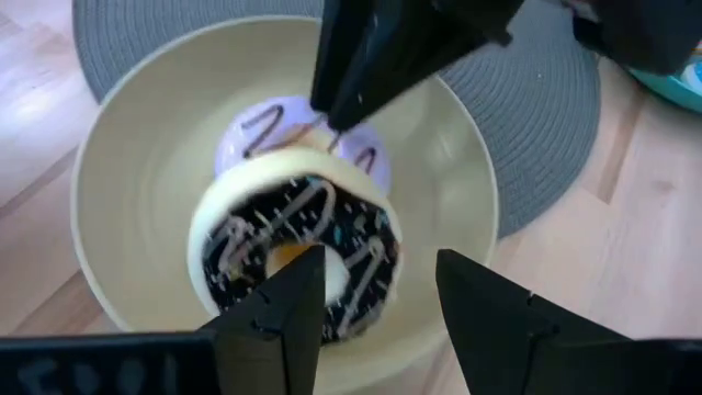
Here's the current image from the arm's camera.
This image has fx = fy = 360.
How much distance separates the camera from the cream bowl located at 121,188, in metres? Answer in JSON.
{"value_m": 0.176}
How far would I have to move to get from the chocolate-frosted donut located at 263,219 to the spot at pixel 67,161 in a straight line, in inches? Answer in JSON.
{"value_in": 5.3}
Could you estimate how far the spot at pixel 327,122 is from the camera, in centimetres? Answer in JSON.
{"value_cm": 16.6}
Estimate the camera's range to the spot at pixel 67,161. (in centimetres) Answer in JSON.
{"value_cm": 18.2}
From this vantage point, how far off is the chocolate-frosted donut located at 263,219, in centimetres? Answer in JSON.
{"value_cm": 12.3}
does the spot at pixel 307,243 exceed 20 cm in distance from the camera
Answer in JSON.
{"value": false}
